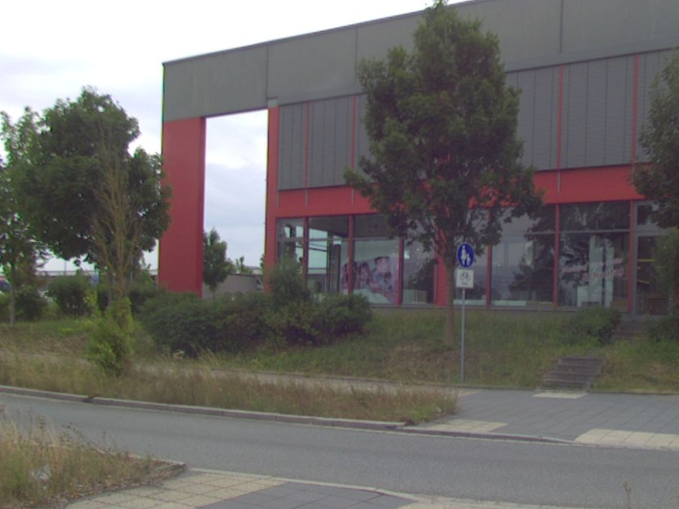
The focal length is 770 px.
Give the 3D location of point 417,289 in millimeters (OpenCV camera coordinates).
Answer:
(2966, 1287, 28968)

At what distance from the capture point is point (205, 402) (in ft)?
43.5

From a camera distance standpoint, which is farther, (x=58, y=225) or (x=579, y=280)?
(x=579, y=280)

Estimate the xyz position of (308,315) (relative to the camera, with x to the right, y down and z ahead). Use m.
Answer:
(-0.89, 1.74, 22.47)

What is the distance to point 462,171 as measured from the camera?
19818 mm

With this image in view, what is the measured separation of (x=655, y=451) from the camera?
8.97 m

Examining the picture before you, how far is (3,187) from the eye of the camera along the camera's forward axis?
28.6 meters

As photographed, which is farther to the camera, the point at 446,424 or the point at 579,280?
the point at 579,280

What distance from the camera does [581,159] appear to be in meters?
24.8

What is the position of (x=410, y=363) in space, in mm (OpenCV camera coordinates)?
(1815, 2699, 19426)

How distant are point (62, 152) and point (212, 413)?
16.1 meters

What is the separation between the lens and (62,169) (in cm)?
2446

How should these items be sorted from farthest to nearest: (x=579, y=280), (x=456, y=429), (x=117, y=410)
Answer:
(x=579, y=280) → (x=117, y=410) → (x=456, y=429)

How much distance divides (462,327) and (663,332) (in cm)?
575

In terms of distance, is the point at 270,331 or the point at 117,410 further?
the point at 270,331

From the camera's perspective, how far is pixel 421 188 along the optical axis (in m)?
20.6

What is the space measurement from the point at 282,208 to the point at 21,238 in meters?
9.73

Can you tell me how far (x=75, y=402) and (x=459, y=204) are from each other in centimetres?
949

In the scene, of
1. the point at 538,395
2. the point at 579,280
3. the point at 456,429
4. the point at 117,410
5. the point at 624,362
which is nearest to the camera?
the point at 456,429

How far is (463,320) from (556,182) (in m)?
5.75

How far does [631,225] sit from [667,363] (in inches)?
300

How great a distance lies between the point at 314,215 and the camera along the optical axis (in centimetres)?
3071

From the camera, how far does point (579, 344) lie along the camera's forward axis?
19.8 m
